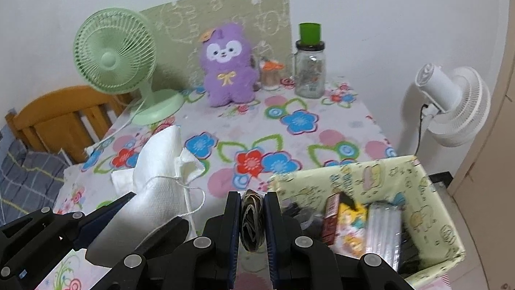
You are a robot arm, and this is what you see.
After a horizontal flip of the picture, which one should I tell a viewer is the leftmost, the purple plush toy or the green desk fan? The purple plush toy.
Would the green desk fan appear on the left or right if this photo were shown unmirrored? Left.
